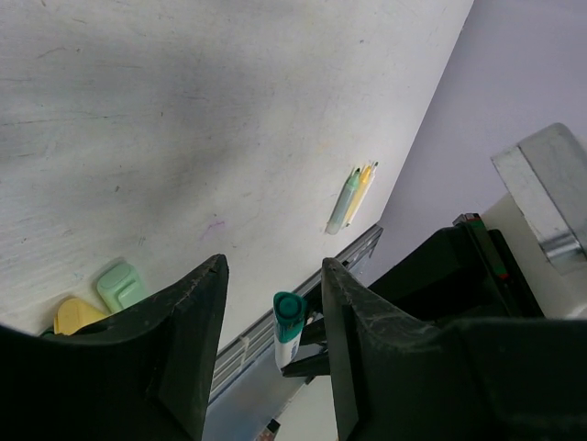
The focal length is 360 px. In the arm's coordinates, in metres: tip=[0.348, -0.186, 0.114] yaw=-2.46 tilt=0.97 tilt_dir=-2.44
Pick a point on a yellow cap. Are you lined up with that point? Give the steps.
Yellow cap: at (76, 312)
Going straight down, the gripper lands at: (120, 173)
Error right in the picture ≈ -0.059 m
Error up in the picture ≈ -0.049 m
Picture right, in the arm's axes = (cos(yaw), sin(yaw)) = (cos(-2.46), sin(-2.46)) = (-0.777, -0.630)
Picture up, in the arm's axes = (-sin(yaw), cos(yaw)) = (0.630, -0.777)
Move = error right × picture right + error up × picture up = -0.059 × (-0.777, -0.630) + (-0.049) × (0.630, -0.777) = (0.015, 0.075) m
Goal = tip + move = (0.348, -0.186) + (0.015, 0.075) = (0.363, -0.111) m
Length of the move = √(0.015² + 0.075²) = 0.076 m
Lined up (within 0.02 m)? 0.076 ≥ 0.02, so no
